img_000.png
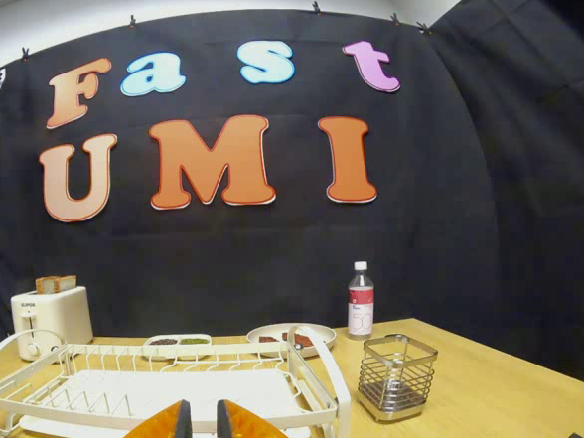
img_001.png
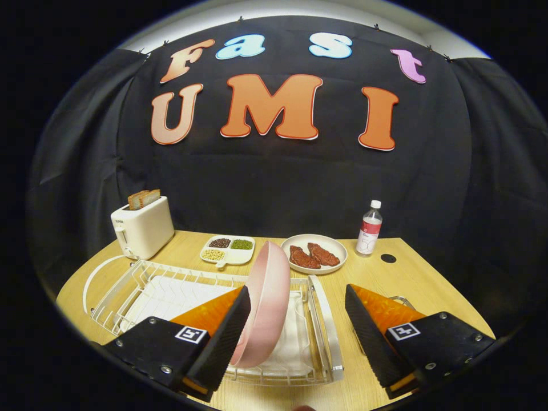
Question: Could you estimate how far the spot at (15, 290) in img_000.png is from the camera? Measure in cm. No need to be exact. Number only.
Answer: 73

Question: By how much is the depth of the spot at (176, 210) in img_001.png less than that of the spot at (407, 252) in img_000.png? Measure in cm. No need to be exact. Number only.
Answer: 18

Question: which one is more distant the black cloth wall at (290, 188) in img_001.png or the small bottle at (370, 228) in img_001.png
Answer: black cloth wall

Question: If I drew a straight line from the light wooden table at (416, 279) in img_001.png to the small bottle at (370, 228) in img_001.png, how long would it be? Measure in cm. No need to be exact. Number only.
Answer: 21

